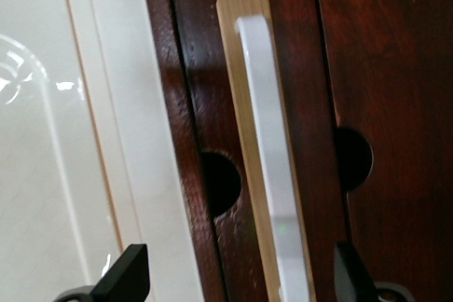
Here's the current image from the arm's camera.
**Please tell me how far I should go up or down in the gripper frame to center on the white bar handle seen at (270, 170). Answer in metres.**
It's 0.023 m up.

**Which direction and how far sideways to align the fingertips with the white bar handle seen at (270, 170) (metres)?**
From here, 0.015 m right.

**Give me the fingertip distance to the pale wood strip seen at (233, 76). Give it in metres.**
0.084 m.

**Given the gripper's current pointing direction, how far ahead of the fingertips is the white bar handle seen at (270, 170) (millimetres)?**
Roughly 24 mm.

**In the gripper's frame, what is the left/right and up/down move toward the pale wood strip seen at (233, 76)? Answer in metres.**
It's 0.005 m left and 0.068 m up.

